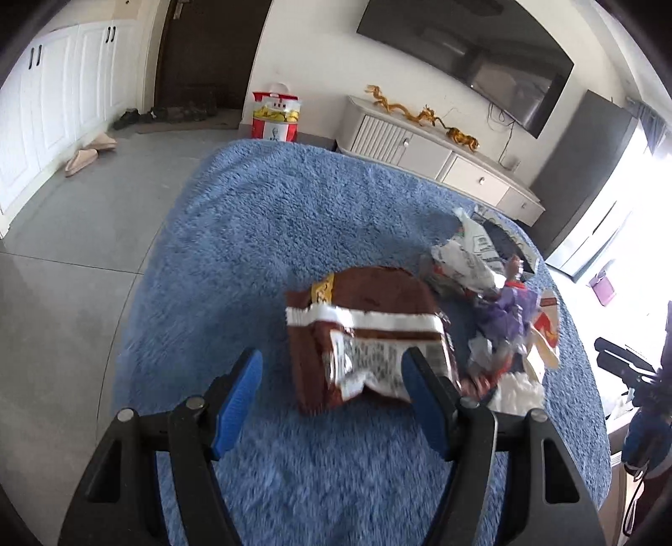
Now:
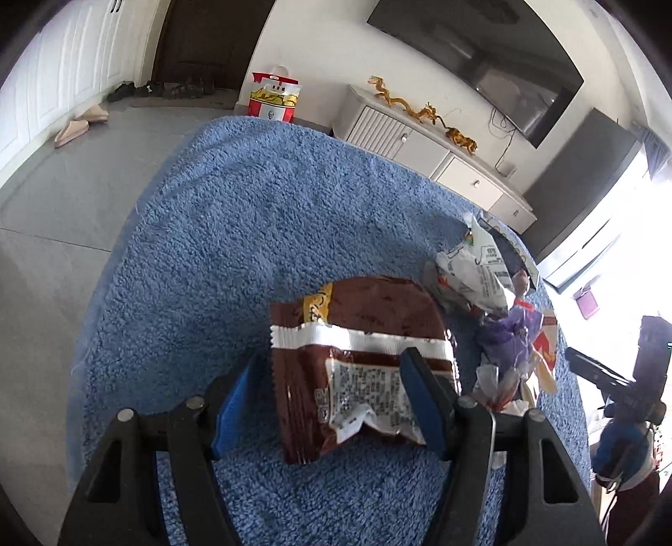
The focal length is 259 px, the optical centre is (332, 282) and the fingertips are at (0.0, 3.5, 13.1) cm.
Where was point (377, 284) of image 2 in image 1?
[372, 273]
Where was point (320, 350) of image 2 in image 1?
[326, 324]
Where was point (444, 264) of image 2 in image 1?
[436, 254]
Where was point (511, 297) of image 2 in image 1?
[501, 279]
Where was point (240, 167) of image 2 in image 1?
[252, 186]
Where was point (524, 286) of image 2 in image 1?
[516, 269]
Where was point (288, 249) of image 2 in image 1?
[298, 252]
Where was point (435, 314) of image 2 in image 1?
[424, 294]
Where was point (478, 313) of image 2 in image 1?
[471, 296]
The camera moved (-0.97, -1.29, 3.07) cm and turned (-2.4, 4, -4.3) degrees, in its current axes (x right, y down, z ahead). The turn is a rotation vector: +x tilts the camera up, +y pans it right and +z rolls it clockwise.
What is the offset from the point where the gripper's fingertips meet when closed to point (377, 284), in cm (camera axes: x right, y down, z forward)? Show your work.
Same point in image 1: (372, 273)
Lens distortion: small
Corrected for the turn = (372, 273) rotated by (2.4, -4, 4.3) degrees = (355, 265)
Disparity in x = 355 - 377 = -22 px
Pixels from centre = 355 - 332 = 23 px
Depth = (focal length × move right - pixels from centre × move ahead) / disparity = (259 × (-0.97) - 23 × 3.07) / (-22) = (-251.23 - 70.61) / (-22) = -321.84 / (-22) = 14.6 cm
Right of the camera = (x - centre x) × depth / focal length = (377 - 332) × 14.6 / 259 = 2.5 cm
Down from the camera = (y - centre y) × depth / focal length = (284 - 282) × 14.6 / 259 = 0.1 cm
Offset = (right, down, depth) - fingertips = (2.5, 0.1, 14.6) - (0.0, 3.5, 13.1) = (2.5, -3.4, 1.5) cm
If I closed now, would that point be between the fingertips? no
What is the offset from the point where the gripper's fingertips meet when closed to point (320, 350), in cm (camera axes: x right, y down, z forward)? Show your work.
Same point in image 1: (326, 324)
Lens distortion: small
Corrected for the turn = (326, 324) rotated by (2.4, -4, 4.3) degrees = (305, 312)
Disparity in y = 312 - 350 = -38 px
Pixels from centre = 312 - 282 = 30 px
Depth = (focal length × move down - pixels from centre × move ahead) / disparity = (259 × (-1.29) - 30 × 3.07) / (-38) = (-334.11 - 92.1) / (-38) = -426.21 / (-38) = 11.2 cm
Right of the camera = (x - centre x) × depth / focal length = (320 - 332) × 11.2 / 259 = -0.5 cm
Down from the camera = (y - centre y) × depth / focal length = (350 - 282) × 11.2 / 259 = 2.9 cm
Offset = (right, down, depth) - fingertips = (-0.5, 2.9, 11.2) - (0.0, 3.5, 13.1) = (-0.5, -0.6, -1.9) cm
If I closed now, would that point be between the fingertips? yes
